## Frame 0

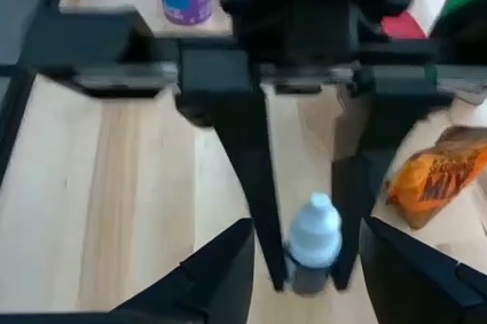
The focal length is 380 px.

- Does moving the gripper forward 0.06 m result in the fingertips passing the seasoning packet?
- no
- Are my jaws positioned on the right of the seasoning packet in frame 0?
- no
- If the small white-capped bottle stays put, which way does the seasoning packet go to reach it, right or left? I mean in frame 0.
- left
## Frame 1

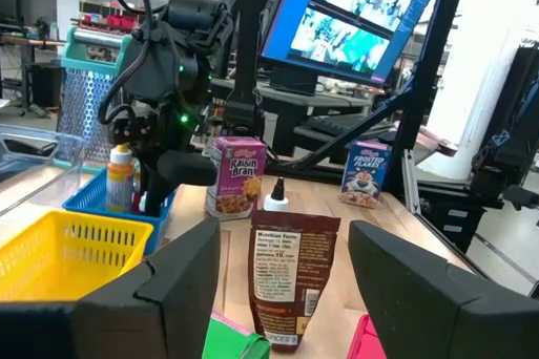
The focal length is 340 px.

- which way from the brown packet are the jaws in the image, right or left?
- left
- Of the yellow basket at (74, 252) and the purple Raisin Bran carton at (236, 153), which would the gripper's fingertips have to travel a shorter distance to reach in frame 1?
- the yellow basket
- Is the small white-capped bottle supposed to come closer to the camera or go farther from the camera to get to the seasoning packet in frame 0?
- farther
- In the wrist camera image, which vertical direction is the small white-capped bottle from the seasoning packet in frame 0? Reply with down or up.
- down
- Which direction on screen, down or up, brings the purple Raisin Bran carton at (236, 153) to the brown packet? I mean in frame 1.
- down
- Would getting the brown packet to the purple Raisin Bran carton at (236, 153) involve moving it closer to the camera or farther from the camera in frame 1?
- farther
